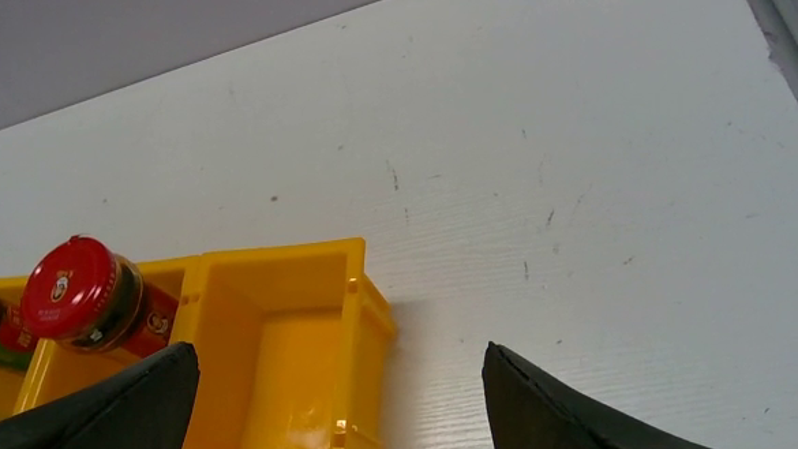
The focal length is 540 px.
The wide red cap: left or right of the hand? Answer in a sentence.
The wide red cap is positioned to the gripper's left.
How far should the end effector advance along its axis to be level with the yellow tray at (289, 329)? Answer in a sentence.
The forward distance from the fingertips along the gripper's pointing direction to the yellow tray is 15.6cm.
If the gripper moves 20cm in the direction it points, is it still short of the wide red cap, or not? True or false?
false
left or right for the yellow tray
Answer in a sentence.
To reach the yellow tray, the hand has to go left.
